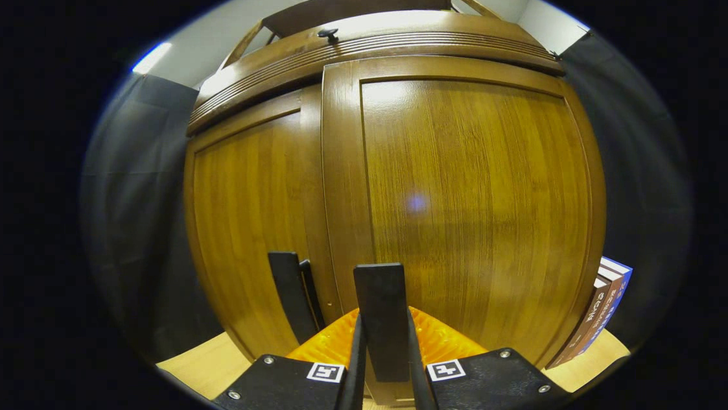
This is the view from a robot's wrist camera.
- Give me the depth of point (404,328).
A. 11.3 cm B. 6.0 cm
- A
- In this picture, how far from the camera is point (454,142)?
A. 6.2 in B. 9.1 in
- A
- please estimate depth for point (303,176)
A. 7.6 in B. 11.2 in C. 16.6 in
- A
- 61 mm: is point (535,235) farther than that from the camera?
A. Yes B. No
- A
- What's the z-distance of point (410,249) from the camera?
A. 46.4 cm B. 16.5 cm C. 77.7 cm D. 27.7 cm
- B
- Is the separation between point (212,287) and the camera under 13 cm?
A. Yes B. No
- B
